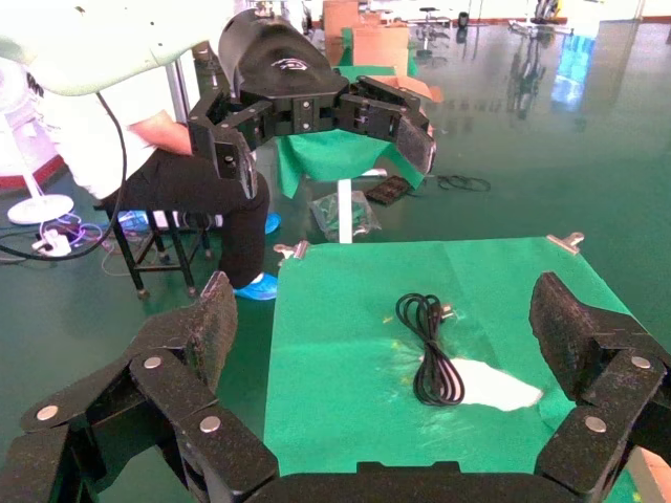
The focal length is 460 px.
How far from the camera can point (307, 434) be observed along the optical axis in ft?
1.897

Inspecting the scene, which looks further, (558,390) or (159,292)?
(159,292)

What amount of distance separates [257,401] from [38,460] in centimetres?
140.2

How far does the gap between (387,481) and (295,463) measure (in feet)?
1.728

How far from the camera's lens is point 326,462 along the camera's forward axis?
544mm

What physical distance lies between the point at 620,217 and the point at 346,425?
2003mm

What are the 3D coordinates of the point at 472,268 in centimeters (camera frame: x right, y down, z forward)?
(26.2, 3.3, 86.3)

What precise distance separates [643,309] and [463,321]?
3.875ft

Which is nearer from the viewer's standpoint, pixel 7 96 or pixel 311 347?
pixel 311 347

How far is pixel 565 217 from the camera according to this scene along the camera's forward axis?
6.875 ft

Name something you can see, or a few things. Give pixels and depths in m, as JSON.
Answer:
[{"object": "coil", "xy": [431, 347], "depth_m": 0.678}]

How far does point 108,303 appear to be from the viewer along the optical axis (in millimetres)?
1835

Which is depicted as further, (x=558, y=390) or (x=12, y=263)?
(x=12, y=263)

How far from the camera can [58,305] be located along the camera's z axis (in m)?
1.837

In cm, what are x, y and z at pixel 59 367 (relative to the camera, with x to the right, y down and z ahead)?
(-93.6, 39.4, 156.9)

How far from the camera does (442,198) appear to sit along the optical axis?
2.297m

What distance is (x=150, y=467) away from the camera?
130.4 centimetres

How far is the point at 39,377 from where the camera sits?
153.6cm
